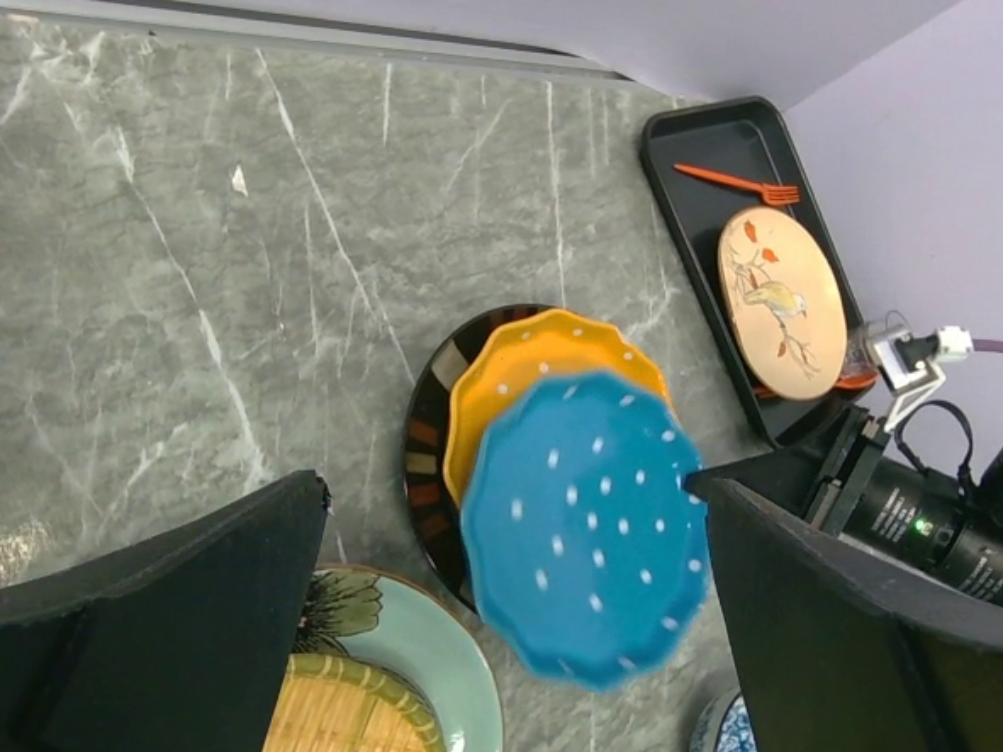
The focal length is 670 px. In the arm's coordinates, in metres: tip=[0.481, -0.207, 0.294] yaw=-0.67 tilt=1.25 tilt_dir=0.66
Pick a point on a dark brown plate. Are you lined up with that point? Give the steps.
Dark brown plate: at (435, 516)
Where the gripper would land if it went straight down: (248, 557)
Error right in the image: about 0.095 m
Error up in the image: about 0.027 m
Image right, in the arm's axes = (cos(yaw), sin(yaw)) = (cos(-0.67), sin(-0.67)) = (0.784, -0.621)
Image up, in the arm's axes = (-sin(yaw), cos(yaw)) = (0.621, 0.784)
Move = error right * image right + error up * image up = 0.095 * (0.784, -0.621) + 0.027 * (0.621, 0.784) = (0.091, -0.038) m
New position = tip + move = (0.481, -0.207) + (0.091, -0.038) = (0.572, -0.245) m
Length of the move = sqrt(0.091^2 + (-0.038)^2) = 0.099 m
Lined up (within 0.02 m)? 0.099 >= 0.02, so no
